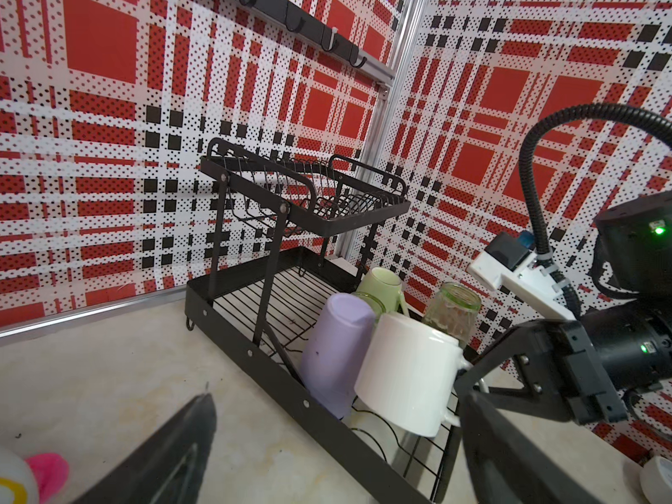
Q: What's the approach-axis offset to the pale-green mug at (382,281) from the fingertips?
A: approximately 338 millimeters
Q: How far are the pincers' tips from the upside-down lavender cup at (333,349)?
A: approximately 227 millimeters
Q: Is the pale-green mug at (382,281) on the gripper's right or left side?
A: right
